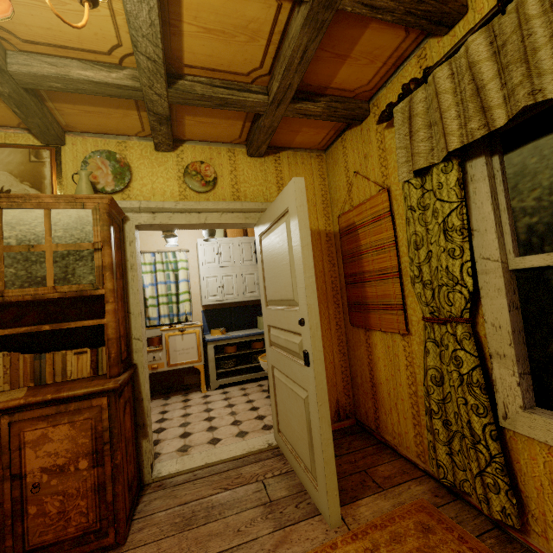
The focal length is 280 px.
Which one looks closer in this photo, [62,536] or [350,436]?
[62,536]

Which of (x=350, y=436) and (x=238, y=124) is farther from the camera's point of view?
(x=350, y=436)

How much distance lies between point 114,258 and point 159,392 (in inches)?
131

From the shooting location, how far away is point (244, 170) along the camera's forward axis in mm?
2742

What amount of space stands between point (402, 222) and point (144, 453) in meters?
2.71

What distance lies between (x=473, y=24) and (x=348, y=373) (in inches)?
109

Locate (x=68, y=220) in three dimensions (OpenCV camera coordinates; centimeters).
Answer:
(-139, -37, 185)

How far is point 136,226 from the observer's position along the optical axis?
244 centimetres

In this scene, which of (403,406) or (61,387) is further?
(403,406)

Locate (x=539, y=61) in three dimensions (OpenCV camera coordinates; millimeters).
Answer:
(1032, -843, 1085)

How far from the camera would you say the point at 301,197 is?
5.68 ft

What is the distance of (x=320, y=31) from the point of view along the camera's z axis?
1.50 metres

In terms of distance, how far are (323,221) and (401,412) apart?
6.23 feet

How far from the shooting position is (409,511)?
168cm

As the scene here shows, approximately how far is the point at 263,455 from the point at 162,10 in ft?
10.4

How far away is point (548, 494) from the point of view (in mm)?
1307

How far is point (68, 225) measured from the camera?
185 centimetres

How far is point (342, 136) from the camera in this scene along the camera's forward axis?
8.85 feet

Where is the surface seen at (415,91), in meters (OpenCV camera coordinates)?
(0.83, -1.11, 1.66)

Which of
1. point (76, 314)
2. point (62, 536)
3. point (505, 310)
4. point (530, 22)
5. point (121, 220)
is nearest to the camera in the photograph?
point (530, 22)

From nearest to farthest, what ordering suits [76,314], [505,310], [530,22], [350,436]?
1. [530,22]
2. [505,310]
3. [76,314]
4. [350,436]

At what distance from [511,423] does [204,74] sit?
9.00 ft

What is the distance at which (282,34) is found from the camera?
5.35ft
